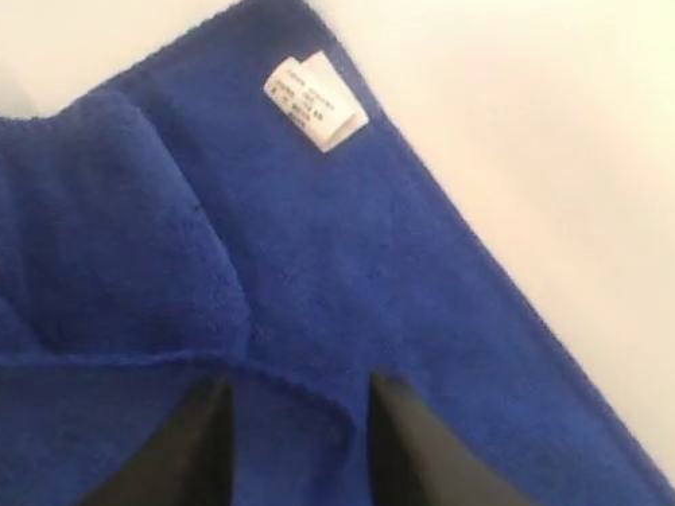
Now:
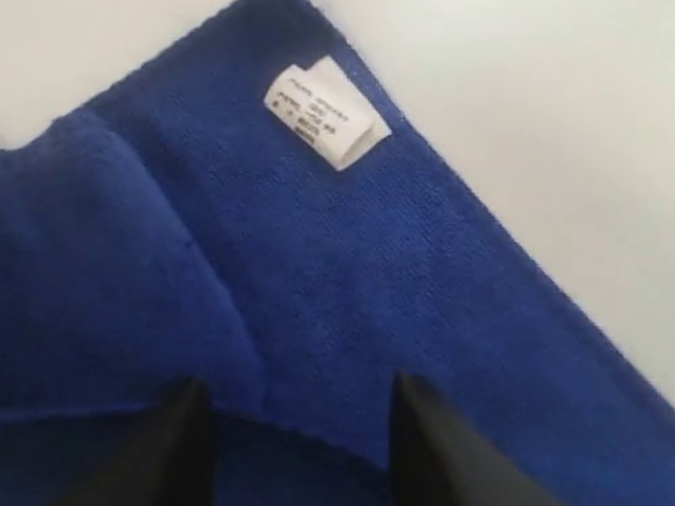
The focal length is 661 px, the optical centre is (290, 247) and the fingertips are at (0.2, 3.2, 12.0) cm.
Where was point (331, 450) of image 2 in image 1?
[311, 395]
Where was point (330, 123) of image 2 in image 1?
[319, 110]
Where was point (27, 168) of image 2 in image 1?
[57, 135]
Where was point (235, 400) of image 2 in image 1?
[227, 339]
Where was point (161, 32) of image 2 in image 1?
[175, 21]
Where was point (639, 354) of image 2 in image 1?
[551, 315]
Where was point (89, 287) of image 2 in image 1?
[111, 237]
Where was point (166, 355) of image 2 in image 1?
[174, 296]
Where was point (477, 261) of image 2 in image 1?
[432, 234]
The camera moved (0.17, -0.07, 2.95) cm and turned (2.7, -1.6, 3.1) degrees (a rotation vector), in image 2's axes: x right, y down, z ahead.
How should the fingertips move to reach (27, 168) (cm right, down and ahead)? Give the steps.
Match in image 1: (57, 135)
Lens distortion: small
With the camera's turn undone = (57, 135) rotated by (-2.7, 1.6, -3.1) degrees = (74, 180)
Shift in x = 74 - 27 = 47 px
Pixels from centre = 74 - 290 = -216 px
Depth = (focal length × move right - pixels from centre × move ahead) / shift = (661 × 0.17 - (-216) × 2.95) / 47 = (112.37 - (-637.2)) / 47 = 749.57 / 47 = 15.9 cm
Right of the camera = (x - centre x) × depth / focal length = (27 - 290) × 15.9 / 661 = -6.3 cm
Down from the camera = (y - centre y) × depth / focal length = (168 - 247) × 15.9 / 661 = -1.9 cm
Offset = (right, down, depth) - fingertips = (-6.3, -1.9, 15.9) - (0.2, 3.2, 12.0) = (-6.5, -5.1, 3.9) cm
Between the fingers? no
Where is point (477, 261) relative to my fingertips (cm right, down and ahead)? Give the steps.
Match in image 1: (432, 234)
Lens distortion: small
With the camera's turn undone = (432, 234) rotated by (-2.7, 1.6, -3.1) degrees = (451, 257)
Shift in x = 451 - 477 = -26 px
Pixels from centre = 451 - 290 = 161 px
Depth = (focal length × move right - pixels from centre × move ahead) / shift = (661 × 0.17 - 161 × 2.95) / (-26) = (112.37 - 474.95) / (-26) = -362.58 / (-26) = 13.9 cm
Right of the camera = (x - centre x) × depth / focal length = (477 - 290) × 13.9 / 661 = 3.9 cm
Down from the camera = (y - centre y) × depth / focal length = (261 - 247) × 13.9 / 661 = 0.3 cm
Offset = (right, down, depth) - fingertips = (3.9, 0.3, 13.9) - (0.2, 3.2, 12.0) = (3.7, -2.9, 1.9) cm
Between the fingers? no
